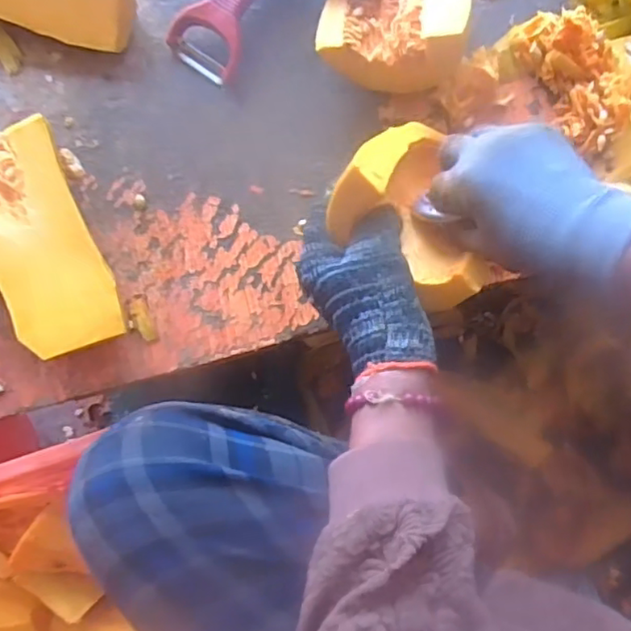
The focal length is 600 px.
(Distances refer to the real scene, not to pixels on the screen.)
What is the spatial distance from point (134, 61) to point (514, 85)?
304mm

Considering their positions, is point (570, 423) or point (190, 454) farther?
point (570, 423)

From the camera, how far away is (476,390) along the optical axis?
727 millimetres

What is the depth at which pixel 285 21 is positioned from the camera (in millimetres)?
520

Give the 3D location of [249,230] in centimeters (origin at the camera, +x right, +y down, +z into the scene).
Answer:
(-4.6, -6.4, 50.2)

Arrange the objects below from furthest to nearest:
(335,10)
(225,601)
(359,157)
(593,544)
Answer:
(593,544) > (335,10) > (359,157) > (225,601)

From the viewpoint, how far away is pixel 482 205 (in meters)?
0.351

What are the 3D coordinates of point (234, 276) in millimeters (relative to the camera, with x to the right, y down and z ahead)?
(-57, -28, 497)

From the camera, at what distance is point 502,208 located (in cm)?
34.2

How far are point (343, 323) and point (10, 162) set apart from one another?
0.907 ft

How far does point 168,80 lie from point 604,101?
1.131 ft

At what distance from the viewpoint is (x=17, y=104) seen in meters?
0.553

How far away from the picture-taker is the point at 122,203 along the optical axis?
52.2 centimetres

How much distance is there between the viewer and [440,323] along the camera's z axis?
766 mm

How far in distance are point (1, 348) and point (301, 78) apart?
0.317m

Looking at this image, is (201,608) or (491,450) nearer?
(201,608)

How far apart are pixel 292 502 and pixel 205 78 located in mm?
351

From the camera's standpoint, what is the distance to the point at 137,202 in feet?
1.703

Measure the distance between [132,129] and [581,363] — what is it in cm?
52.1

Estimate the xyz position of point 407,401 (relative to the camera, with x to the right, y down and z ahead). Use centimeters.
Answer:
(5.6, 5.2, 35.0)

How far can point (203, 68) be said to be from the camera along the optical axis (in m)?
0.528

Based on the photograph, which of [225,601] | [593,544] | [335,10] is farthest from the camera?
[593,544]
